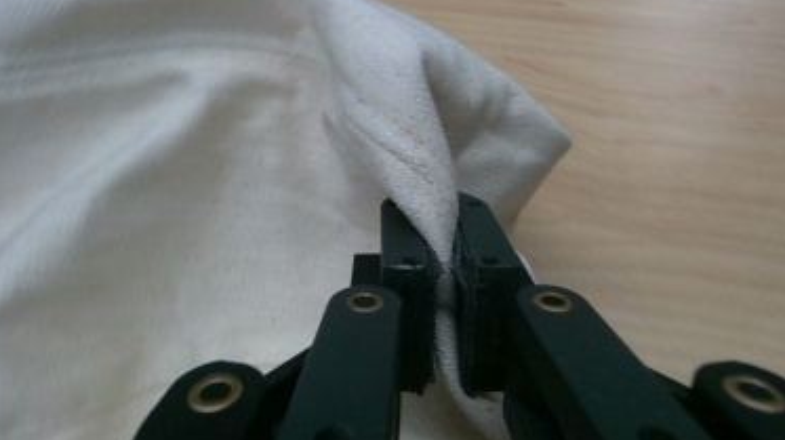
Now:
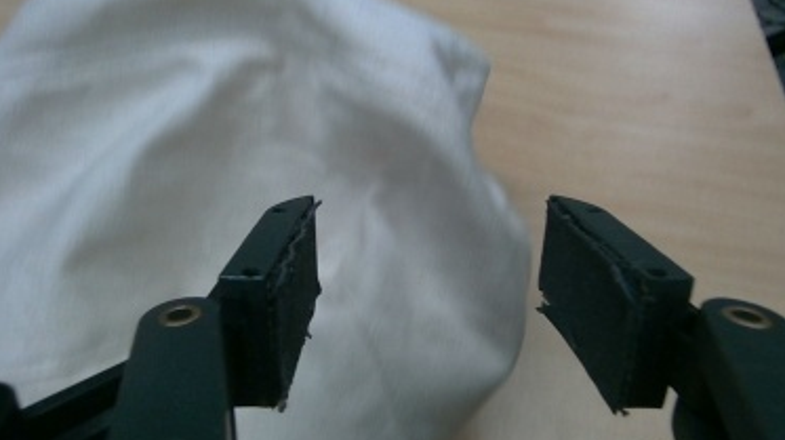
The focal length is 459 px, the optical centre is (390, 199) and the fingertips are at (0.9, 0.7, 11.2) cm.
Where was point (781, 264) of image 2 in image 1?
out of view
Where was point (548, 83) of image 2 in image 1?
[570, 77]
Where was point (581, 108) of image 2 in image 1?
[612, 107]
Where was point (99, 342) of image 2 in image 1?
[12, 425]
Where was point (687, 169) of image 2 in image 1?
[745, 180]
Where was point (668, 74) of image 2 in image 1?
[715, 63]
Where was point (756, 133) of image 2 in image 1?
out of view
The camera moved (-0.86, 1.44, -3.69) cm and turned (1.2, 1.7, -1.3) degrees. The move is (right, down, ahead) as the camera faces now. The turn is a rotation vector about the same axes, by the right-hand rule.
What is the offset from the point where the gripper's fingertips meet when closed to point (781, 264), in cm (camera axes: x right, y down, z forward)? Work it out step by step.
In image 1: out of view, so can't triangulate
Depth ≈ 19.2 cm
Right of the camera = (x - centre x) * depth / focal length = (781 - 390) * 19.2 / 459 = 16.4 cm
Down from the camera = (y - centre y) * depth / focal length = (264 - 199) * 19.2 / 459 = 2.7 cm
From the fingertips = (right, down, depth) - fingertips = (16.4, 2.7, 19.2) - (0.9, 0.7, 11.2) = (15.5, 2.0, 8.0) cm
Between the fingers? no
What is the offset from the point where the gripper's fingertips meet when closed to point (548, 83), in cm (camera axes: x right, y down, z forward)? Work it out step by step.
In image 1: (570, 77)
Lens distortion: small
With the camera's turn undone = (570, 77) rotated by (-1.2, -1.7, 1.3) degrees = (556, 92)
Shift in y = 92 - 83 = 9 px, too small to triangulate
Depth ≈ 26.4 cm
Right of the camera = (x - centre x) * depth / focal length = (548 - 390) * 26.4 / 459 = 9.1 cm
Down from the camera = (y - centre y) * depth / focal length = (83 - 199) * 26.4 / 459 = -6.7 cm
From the fingertips = (right, down, depth) - fingertips = (9.1, -6.7, 26.4) - (0.9, 0.7, 11.2) = (8.2, -7.4, 15.2) cm
Between the fingers? no
